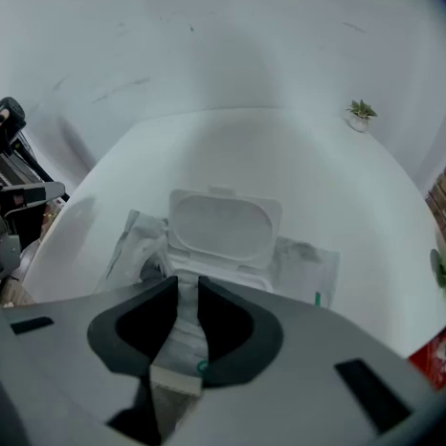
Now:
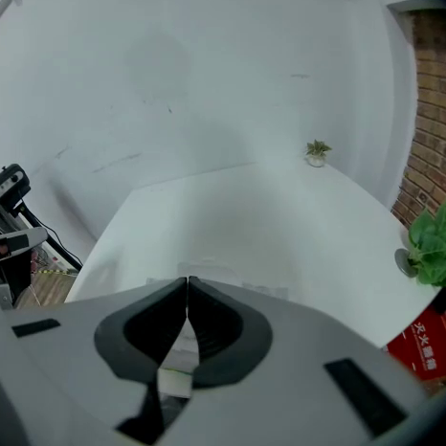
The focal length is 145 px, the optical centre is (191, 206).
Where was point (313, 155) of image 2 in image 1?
[357, 116]
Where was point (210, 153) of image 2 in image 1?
[234, 86]
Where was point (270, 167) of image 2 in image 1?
[303, 117]
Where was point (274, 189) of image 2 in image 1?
[307, 138]
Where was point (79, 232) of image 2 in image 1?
[76, 168]
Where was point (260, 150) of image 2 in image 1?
[295, 96]
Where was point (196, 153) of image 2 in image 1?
[217, 84]
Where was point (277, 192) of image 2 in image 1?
[311, 141]
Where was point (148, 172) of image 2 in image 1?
[157, 102]
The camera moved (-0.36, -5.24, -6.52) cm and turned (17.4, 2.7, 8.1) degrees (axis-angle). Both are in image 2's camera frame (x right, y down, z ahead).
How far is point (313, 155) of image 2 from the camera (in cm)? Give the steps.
In image 1: (357, 116)
Lens distortion: too large to triangulate
Estimated depth ≈ 37.0 cm
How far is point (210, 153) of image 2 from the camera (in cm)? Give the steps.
In image 1: (234, 86)
Lens distortion: too large to triangulate
Estimated depth ≈ 50.1 cm
